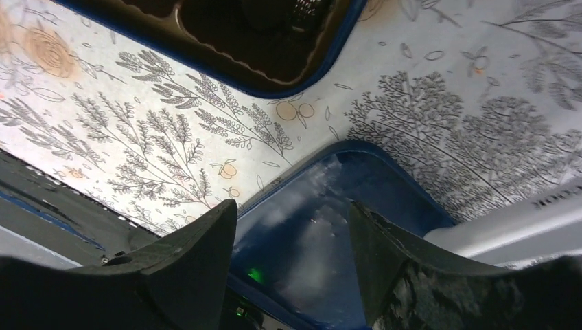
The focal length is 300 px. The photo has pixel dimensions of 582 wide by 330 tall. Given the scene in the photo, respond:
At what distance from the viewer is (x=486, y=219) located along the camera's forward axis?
6.07 inches

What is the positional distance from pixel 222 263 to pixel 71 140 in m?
0.166

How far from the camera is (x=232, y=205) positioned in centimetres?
13.7

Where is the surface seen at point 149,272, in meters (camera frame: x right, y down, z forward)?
(-0.030, 0.021, 0.061)

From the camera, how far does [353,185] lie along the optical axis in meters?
0.179

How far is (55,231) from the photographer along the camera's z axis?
283mm

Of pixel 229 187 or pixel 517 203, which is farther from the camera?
pixel 229 187

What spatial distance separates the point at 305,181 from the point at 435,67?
9.4 cm

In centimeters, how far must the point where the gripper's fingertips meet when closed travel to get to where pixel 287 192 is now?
4.5

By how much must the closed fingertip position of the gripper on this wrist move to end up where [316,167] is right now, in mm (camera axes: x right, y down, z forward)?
(14, -19, 26)

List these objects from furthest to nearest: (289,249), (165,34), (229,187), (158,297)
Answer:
(289,249) → (229,187) → (165,34) → (158,297)

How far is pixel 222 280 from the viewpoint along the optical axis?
0.381 ft

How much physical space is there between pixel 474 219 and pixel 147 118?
0.652 ft

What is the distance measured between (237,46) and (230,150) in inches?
3.66

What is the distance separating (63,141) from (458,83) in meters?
0.251

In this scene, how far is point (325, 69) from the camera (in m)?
0.085

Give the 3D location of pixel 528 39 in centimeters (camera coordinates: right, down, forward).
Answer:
(9.5, -5.2, 11.9)

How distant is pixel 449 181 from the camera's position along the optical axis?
167 mm

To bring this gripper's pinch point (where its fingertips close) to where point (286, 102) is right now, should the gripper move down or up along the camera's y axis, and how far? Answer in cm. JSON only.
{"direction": "up", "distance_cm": 5.3}

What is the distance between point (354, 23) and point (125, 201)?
0.750 feet

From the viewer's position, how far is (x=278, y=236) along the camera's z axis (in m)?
0.223

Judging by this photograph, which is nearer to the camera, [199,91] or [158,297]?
[158,297]

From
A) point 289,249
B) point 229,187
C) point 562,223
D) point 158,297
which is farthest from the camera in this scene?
point 289,249

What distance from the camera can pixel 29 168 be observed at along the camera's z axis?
234 mm

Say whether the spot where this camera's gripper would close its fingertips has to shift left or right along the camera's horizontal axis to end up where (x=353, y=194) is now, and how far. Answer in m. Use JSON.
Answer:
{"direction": "right", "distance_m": 0.037}

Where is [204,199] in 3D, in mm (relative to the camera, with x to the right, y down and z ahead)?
(-65, 22, 216)

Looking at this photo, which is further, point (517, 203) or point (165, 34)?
point (517, 203)
